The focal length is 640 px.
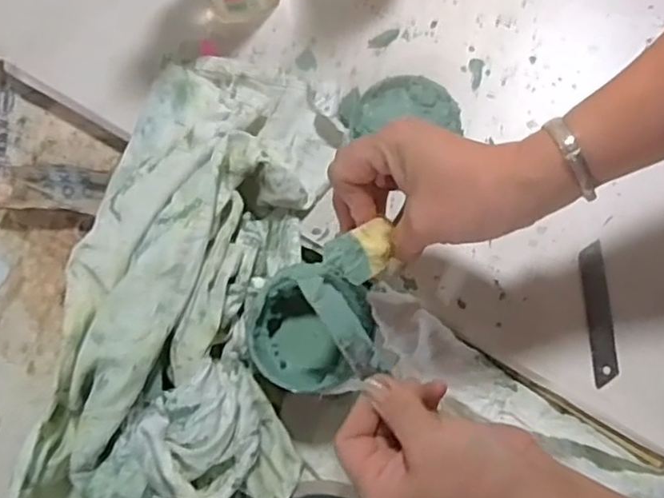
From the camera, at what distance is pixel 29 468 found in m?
0.429

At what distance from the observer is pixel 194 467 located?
43.3cm

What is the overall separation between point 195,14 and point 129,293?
10.03 inches

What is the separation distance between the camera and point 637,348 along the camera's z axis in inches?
16.51

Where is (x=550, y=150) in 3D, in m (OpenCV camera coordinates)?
(0.112, -0.050, 0.310)

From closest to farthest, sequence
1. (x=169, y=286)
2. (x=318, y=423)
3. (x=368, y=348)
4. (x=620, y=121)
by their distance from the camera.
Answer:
(x=620, y=121), (x=368, y=348), (x=169, y=286), (x=318, y=423)

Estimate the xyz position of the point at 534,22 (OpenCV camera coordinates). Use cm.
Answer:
(16.3, -18.4, 48.4)

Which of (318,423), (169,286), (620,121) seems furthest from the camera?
(318,423)

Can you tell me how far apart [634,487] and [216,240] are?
33.0 cm

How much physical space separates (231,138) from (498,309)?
225 millimetres

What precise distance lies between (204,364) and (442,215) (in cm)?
18.3

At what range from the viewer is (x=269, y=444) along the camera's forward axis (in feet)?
1.474

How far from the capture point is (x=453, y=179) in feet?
1.080

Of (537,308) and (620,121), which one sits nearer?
(620,121)

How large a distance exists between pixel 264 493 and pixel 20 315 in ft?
0.834

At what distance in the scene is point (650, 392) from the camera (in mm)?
411

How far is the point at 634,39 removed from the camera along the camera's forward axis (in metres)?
0.463

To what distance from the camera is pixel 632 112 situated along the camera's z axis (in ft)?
0.942

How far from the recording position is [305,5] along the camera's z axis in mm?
536

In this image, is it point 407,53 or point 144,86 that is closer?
point 407,53

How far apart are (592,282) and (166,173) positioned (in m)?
0.308

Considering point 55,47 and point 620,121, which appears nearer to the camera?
point 620,121

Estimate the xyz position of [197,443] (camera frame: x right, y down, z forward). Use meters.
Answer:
(-0.075, 0.115, 0.425)
